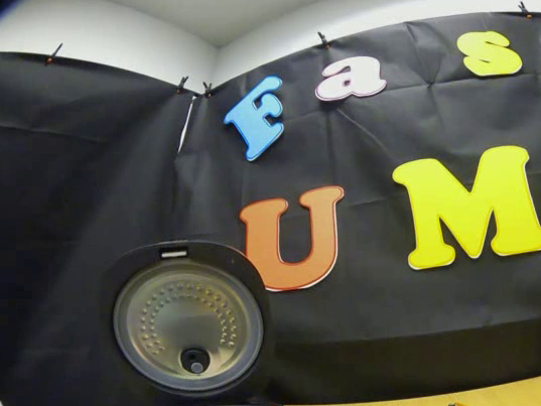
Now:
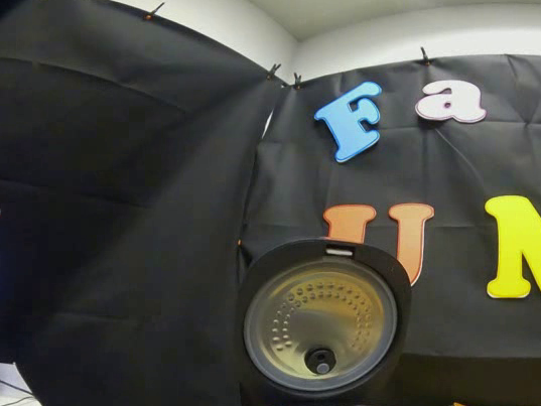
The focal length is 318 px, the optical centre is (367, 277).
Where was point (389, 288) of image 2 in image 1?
[239, 280]
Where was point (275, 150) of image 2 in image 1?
[191, 161]
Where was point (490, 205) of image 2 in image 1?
[397, 173]
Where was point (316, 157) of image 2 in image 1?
[230, 160]
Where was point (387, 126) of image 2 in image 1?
[290, 116]
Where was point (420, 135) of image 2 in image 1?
[323, 118]
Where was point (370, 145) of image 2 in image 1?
[276, 138]
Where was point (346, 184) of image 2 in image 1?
[258, 181]
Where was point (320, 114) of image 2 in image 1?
[229, 117]
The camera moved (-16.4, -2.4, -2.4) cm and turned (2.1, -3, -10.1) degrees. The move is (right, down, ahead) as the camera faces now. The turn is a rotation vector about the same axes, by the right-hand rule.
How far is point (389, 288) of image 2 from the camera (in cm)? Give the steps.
Same point in image 1: (239, 280)
Lens distortion: too large to triangulate
Depth by eye ≈ 39.7 cm
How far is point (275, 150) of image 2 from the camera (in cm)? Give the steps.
Same point in image 1: (191, 161)
Lens distortion: too large to triangulate
Depth by eye ≈ 101.8 cm
